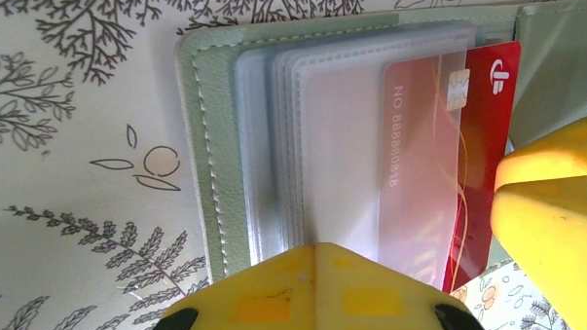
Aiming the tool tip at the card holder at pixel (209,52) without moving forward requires 23 mm to the left and 51 mm up.
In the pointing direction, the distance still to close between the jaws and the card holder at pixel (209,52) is 10 mm.
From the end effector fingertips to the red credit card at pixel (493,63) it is 74 mm.
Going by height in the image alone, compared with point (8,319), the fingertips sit higher.
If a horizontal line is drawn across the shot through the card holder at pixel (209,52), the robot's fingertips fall below it.
